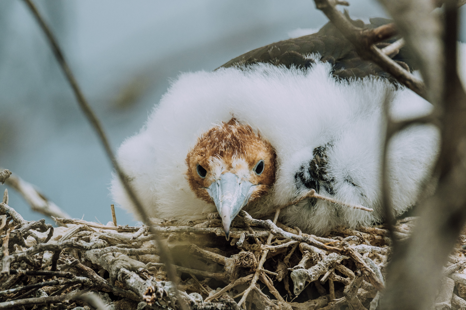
Q1. How much distance separates the camera from the twig at [333, 249], in centimetres? Round it.
A1. 36 centimeters

